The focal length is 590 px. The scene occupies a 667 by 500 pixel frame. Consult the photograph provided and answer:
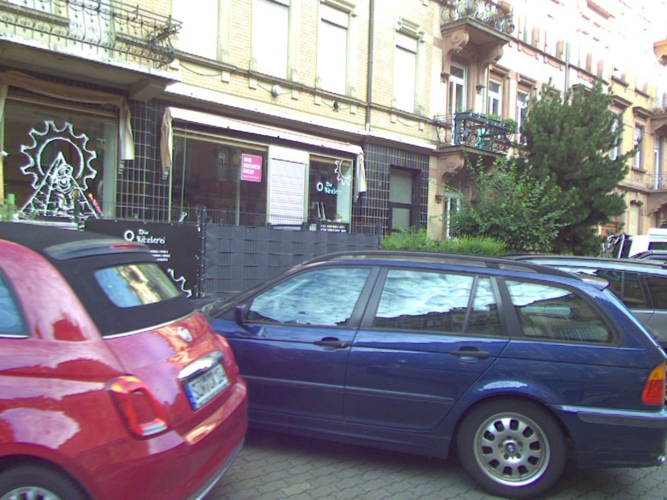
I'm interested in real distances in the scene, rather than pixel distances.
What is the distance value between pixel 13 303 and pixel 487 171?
51.5ft

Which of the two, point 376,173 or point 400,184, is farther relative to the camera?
point 400,184

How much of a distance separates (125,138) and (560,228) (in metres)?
11.8

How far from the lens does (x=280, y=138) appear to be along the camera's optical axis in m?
14.4

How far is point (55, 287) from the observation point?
2.43 m

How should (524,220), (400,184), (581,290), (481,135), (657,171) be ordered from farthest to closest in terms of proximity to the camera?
(657,171) > (481,135) > (400,184) > (524,220) > (581,290)

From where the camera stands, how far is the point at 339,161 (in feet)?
52.6

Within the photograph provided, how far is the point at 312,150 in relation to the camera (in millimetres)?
15172

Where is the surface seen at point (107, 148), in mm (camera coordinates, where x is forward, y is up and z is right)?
(11640, 1983, -4584)

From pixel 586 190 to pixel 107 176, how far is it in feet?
43.2

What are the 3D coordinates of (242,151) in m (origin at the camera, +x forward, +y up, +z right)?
(15.13, 2.47, -2.36)

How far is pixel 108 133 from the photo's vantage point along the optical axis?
1166 centimetres

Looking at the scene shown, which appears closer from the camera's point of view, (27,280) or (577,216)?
(27,280)

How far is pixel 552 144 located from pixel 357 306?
50.0 ft

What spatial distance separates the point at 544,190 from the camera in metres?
17.3

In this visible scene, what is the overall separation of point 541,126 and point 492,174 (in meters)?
2.28

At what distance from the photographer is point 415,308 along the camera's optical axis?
5.19 m

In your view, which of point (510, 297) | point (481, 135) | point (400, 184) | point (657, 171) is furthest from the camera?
point (657, 171)

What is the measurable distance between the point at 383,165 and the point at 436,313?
39.1 feet

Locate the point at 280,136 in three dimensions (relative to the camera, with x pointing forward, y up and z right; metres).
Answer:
(14.36, 2.65, -1.32)

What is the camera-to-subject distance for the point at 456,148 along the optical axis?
60.0 feet

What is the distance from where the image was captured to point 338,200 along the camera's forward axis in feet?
54.3

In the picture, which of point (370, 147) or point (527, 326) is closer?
point (527, 326)
